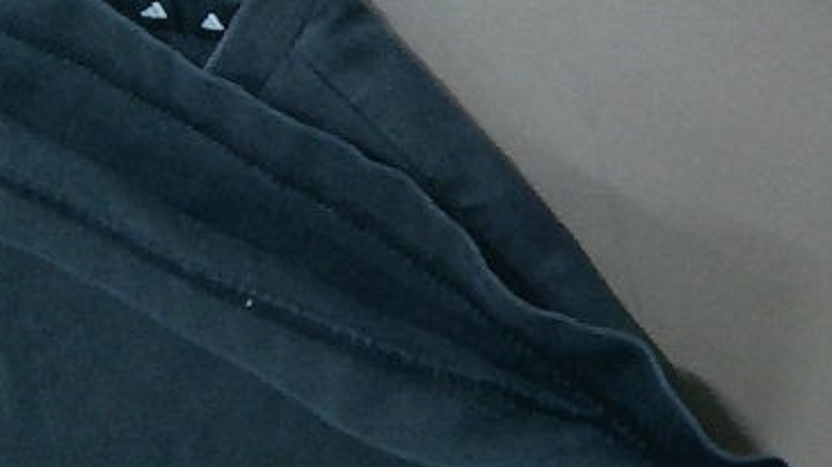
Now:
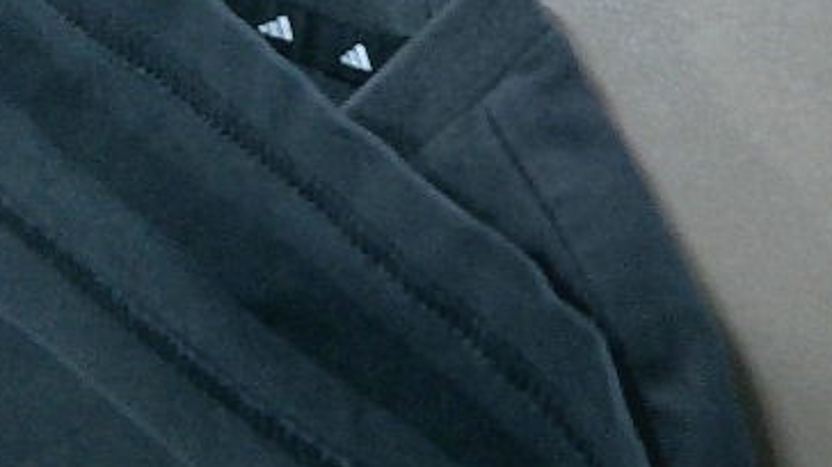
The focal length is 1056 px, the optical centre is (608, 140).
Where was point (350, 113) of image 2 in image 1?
[211, 70]
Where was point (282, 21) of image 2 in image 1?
[155, 5]
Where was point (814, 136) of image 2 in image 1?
[520, 25]
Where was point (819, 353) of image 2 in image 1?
[543, 171]
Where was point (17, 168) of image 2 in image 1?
[0, 144]
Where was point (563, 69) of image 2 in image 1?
[343, 12]
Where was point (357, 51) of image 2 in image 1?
[211, 18]
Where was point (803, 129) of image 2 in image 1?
[512, 22]
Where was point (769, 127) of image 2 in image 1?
[490, 24]
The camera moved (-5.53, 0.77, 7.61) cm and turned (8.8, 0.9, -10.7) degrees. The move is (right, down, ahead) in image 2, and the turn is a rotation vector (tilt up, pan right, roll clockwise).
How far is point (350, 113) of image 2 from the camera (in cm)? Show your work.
Same point in image 1: (211, 70)
Lens distortion: small
Corrected for the turn = (211, 70) rotated by (-8.8, -0.9, 10.7) degrees = (198, 157)
Parallax in x = 198 − 350 = -152 px
Pixels from centre = 198 − 608 = -410 px
Depth = (focal length × move right − pixels from centre × move ahead) ÷ parallax = (1056 × (-5.53) − (-410) × 7.61) ÷ (-152) = (-5839.68 − (-3120.1)) ÷ (-152) = -2719.58 ÷ (-152) = 17.9 cm
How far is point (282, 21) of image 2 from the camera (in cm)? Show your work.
Same point in image 1: (155, 5)
Lens distortion: small
Corrected for the turn = (155, 5) rotated by (-8.8, -0.9, 10.7) degrees = (159, 84)
Parallax in x = 159 − 282 = -123 px
Pixels from centre = 159 − 608 = -449 px
Depth = (focal length × move right − pixels from centre × move ahead) ÷ parallax = (1056 × (-5.53) − (-449) × 7.61) ÷ (-123) = (-5839.68 − (-3416.89)) ÷ (-123) = -2422.79 ÷ (-123) = 19.7 cm
